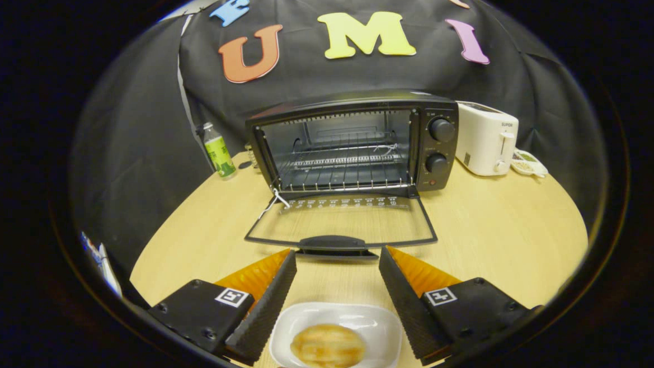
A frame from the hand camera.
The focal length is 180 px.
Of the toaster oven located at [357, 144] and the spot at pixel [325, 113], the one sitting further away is the toaster oven located at [357, 144].
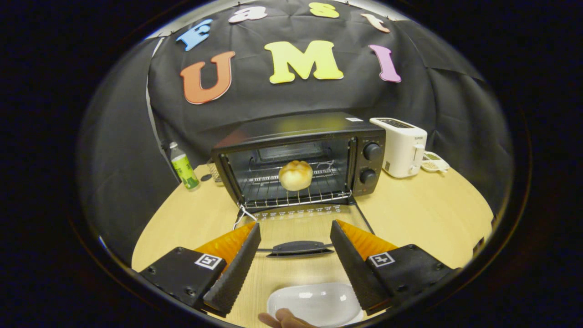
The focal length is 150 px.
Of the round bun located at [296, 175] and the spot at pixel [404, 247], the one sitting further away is the round bun located at [296, 175].
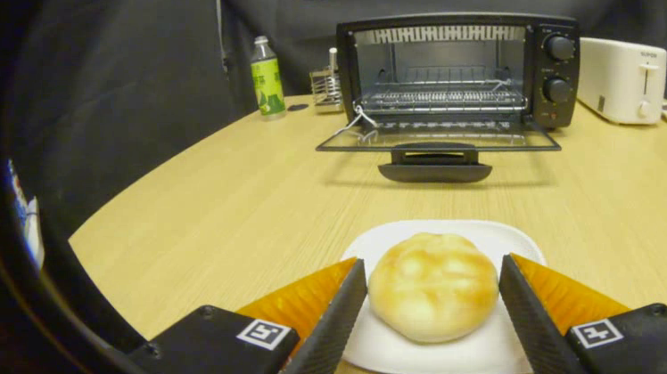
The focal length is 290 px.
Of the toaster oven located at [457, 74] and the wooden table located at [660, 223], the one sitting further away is the toaster oven.
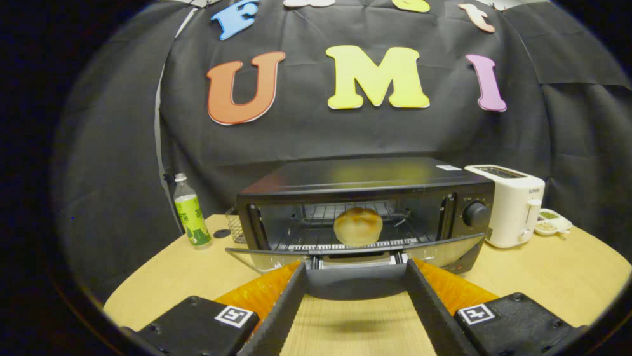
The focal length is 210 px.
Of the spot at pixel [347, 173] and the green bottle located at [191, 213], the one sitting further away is the green bottle located at [191, 213].
